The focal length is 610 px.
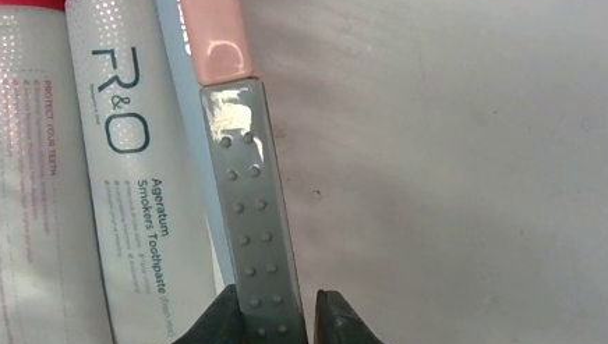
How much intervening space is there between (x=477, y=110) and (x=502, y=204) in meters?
0.031

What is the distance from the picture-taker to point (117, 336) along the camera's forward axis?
7.38 inches

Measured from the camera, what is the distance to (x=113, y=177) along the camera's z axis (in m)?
0.174

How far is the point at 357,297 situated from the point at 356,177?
0.040 metres

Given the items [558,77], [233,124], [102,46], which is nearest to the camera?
[233,124]

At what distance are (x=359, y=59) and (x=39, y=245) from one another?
0.368ft

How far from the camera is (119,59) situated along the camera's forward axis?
0.165 metres

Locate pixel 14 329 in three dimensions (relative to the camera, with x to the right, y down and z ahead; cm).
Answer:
(-8.8, 4.8, 17.8)

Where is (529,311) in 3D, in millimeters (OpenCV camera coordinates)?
(74, 46, 195)

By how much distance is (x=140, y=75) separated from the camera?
166mm

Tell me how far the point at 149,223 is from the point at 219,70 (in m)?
0.076

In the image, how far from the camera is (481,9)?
0.187 meters

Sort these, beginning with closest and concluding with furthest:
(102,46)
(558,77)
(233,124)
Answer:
(233,124)
(102,46)
(558,77)

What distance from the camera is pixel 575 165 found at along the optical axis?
0.620 feet

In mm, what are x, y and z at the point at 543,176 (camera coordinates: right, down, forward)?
(75, 2, 190)

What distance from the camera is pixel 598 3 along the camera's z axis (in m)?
0.183

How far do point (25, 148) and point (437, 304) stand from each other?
136 mm

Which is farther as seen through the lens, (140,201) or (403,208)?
(403,208)

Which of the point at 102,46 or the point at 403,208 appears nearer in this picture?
the point at 102,46

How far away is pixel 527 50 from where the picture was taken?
187 mm

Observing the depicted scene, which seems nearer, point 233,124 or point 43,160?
point 233,124

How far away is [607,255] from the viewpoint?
0.191 metres

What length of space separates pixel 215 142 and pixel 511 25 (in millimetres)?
113
